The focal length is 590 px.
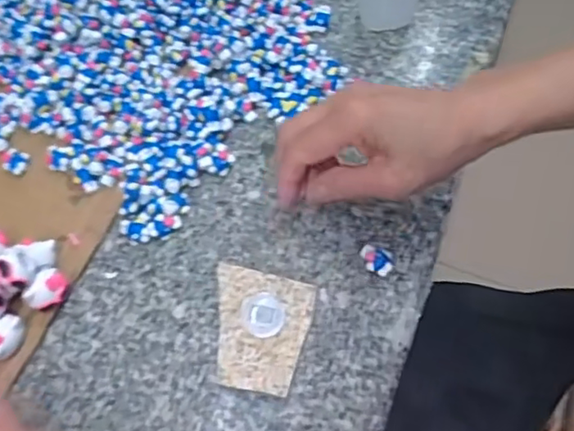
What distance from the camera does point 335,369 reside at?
35.9 cm

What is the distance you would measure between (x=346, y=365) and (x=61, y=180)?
0.228m

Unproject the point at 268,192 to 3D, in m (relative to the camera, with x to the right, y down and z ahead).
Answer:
(-0.013, -0.017, 0.413)

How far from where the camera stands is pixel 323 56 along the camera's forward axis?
18.00 inches

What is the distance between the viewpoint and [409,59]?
0.476m

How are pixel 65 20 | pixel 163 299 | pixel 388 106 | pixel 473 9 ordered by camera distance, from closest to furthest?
1. pixel 388 106
2. pixel 163 299
3. pixel 65 20
4. pixel 473 9

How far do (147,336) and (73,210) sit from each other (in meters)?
0.103

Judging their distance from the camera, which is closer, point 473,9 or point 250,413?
point 250,413

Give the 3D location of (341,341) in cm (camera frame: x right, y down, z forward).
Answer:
(3.3, 7.6, 36.7)

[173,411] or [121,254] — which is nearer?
[173,411]

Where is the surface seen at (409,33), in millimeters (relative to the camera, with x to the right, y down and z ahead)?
(100, -150, 487)

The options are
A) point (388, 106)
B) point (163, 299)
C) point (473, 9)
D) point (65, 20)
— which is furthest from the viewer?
point (473, 9)

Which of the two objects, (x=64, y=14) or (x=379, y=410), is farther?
(x=64, y=14)

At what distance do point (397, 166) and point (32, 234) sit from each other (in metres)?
0.243

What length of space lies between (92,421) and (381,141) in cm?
23.0

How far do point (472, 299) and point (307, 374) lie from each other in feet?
0.694

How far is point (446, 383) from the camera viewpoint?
0.465 m

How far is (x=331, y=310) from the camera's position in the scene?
0.375m

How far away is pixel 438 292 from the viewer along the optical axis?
52.1 centimetres

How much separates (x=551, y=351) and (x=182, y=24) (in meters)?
0.367

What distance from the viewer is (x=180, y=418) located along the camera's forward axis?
0.342 m

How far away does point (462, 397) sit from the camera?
0.455 metres

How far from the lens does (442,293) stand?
51.9 centimetres
